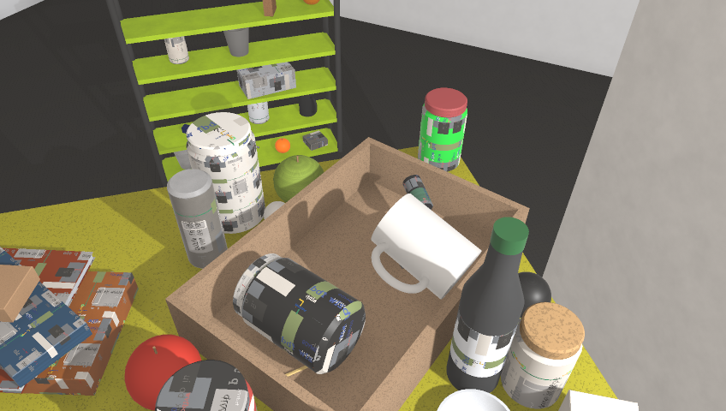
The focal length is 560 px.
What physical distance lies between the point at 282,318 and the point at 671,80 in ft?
2.253

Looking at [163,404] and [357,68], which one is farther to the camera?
[357,68]

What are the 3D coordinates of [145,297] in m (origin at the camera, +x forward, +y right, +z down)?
(0.711, -0.276, 0.117)

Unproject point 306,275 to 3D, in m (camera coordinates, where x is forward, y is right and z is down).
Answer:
(0.623, -0.063, 0.078)

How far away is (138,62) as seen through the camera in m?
1.920

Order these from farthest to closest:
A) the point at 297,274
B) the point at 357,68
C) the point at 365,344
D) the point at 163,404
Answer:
the point at 357,68 > the point at 365,344 > the point at 297,274 > the point at 163,404

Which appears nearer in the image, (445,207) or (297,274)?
(297,274)

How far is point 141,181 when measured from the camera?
2.151 m

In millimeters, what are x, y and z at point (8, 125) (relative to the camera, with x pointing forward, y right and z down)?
(2417, -1533, -346)

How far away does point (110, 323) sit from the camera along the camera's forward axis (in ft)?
2.110

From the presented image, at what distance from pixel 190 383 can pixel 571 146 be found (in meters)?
2.159

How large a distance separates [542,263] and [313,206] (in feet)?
4.242

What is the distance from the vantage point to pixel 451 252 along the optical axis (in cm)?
63.3

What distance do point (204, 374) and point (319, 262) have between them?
28.5cm

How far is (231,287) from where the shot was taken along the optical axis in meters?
0.693

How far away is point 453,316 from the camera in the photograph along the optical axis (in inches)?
24.78

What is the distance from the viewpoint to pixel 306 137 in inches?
90.48

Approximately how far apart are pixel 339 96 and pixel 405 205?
60.10 inches

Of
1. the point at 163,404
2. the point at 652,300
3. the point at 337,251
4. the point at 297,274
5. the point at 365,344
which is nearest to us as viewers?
the point at 163,404

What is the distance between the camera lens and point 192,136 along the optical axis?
27.83 inches

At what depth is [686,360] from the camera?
92.6cm

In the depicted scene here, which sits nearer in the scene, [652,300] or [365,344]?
[365,344]

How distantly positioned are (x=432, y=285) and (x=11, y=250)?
0.531 m
